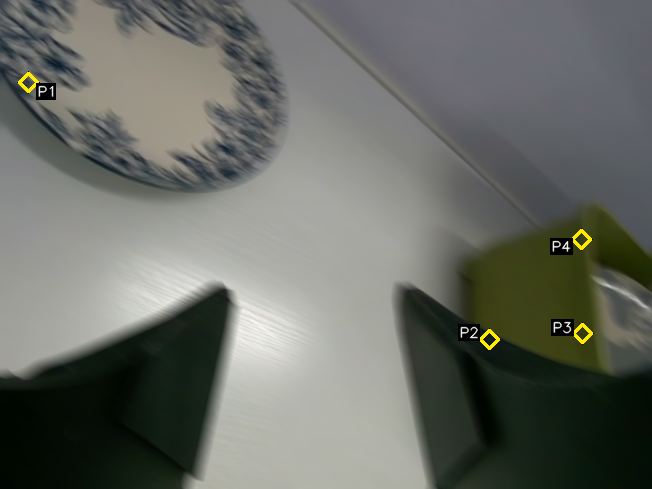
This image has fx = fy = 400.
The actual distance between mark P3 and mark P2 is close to 0.358 m.
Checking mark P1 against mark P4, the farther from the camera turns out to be mark P4.
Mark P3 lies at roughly 0.378 m from the camera.
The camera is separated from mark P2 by 0.091 m.
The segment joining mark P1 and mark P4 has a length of 0.485 m.
